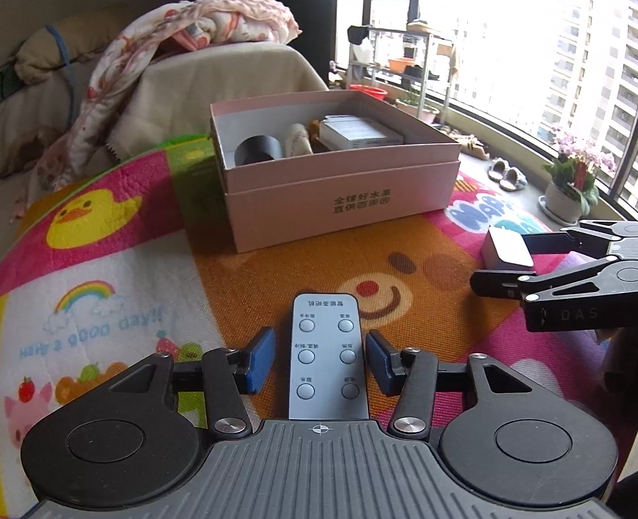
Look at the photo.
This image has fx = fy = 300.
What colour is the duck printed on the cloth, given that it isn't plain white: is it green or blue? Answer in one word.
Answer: Yellow
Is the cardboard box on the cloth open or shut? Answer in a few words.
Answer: Open at the top
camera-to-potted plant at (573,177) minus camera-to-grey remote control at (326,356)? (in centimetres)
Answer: roughly 97.7 cm
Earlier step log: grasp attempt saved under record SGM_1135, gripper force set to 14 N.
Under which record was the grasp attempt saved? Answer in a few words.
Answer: SGM_1135
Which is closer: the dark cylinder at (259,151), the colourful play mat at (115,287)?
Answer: the colourful play mat
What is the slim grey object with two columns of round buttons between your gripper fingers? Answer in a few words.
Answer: A remote control
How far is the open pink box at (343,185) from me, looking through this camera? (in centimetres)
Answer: roughly 21.2 cm
